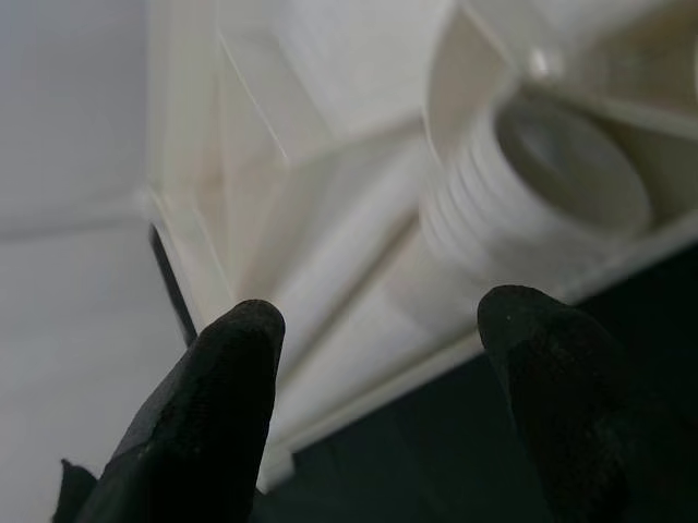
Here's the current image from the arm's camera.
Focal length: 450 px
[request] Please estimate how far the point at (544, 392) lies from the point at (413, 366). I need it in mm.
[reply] 134 mm
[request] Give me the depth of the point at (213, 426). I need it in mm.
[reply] 65 mm
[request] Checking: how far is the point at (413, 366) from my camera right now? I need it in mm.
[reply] 204 mm
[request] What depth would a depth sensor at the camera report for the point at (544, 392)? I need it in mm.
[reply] 73 mm
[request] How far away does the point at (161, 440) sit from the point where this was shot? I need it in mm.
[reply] 59 mm
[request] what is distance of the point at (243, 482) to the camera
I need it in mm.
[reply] 71 mm
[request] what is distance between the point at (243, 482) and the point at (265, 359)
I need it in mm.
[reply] 23 mm
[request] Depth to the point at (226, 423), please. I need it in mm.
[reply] 67 mm
